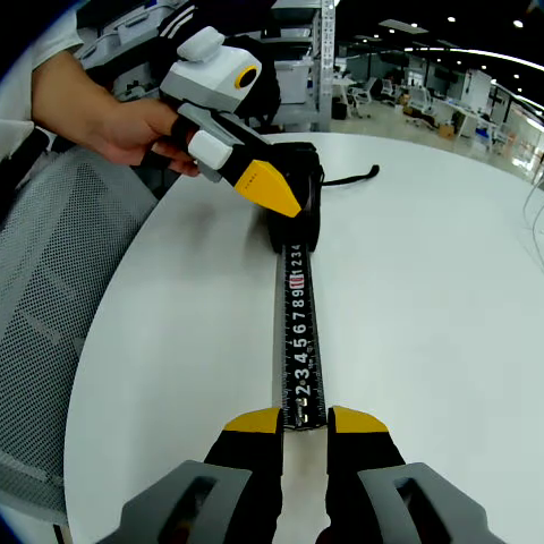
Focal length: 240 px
Planning a pinch grasp on the tape measure at x=302, y=380: how wide is it? Tell me briefly. -> To grasp the tape measure at x=302, y=380, the gripper must open about 2.0 centimetres.
Depth to the tape measure at x=302, y=380, please. Tell me briefly. -> The camera is separated from the tape measure at x=302, y=380 by 11.6 centimetres.
